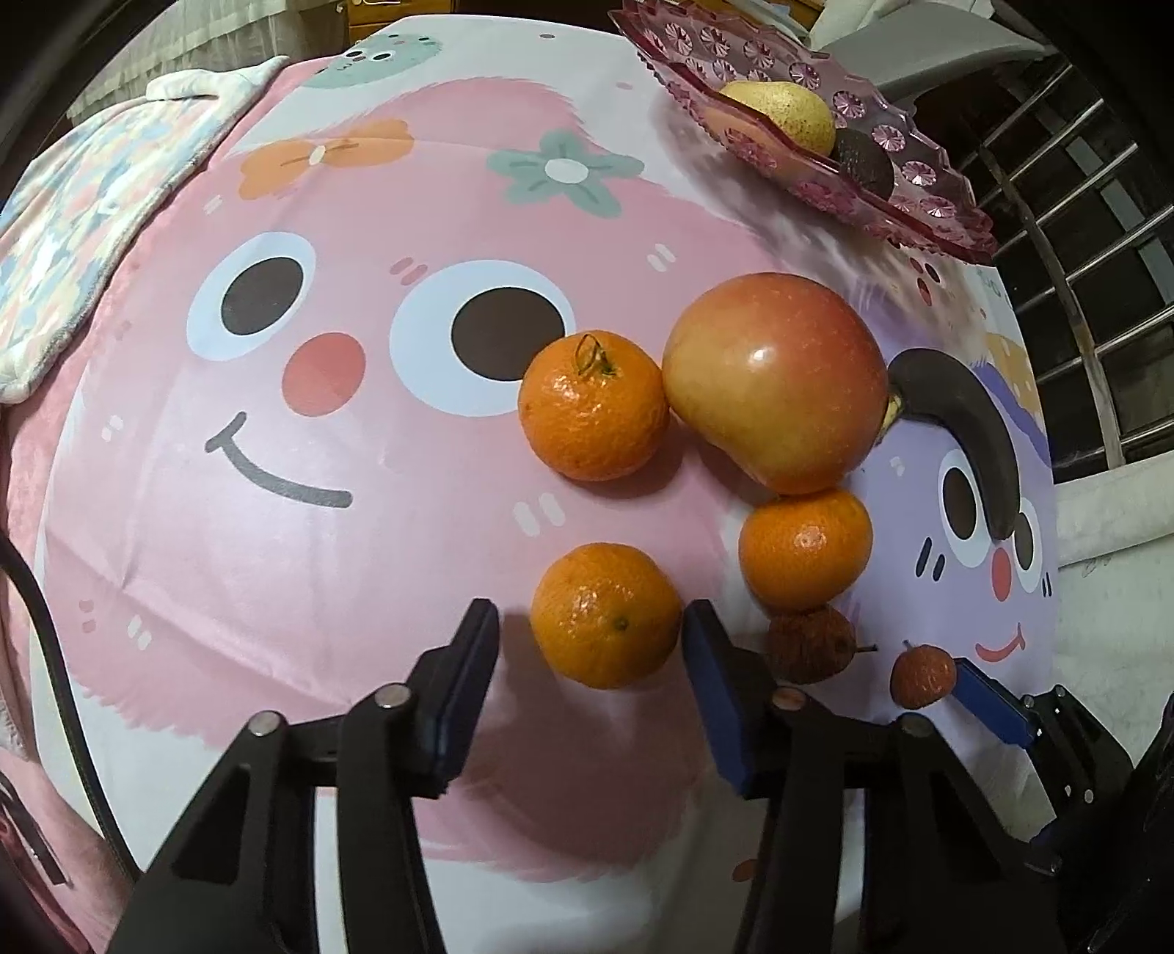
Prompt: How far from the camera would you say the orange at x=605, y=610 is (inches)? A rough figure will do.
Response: 4 inches

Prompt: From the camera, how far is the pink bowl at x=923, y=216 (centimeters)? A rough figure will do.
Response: 20 centimeters

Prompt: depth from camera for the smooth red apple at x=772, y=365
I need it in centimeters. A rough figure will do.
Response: 10 centimeters

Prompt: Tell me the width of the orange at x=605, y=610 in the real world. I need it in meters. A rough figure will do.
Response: 0.04 meters

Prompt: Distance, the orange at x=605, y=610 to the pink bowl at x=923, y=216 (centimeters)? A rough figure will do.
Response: 32 centimeters

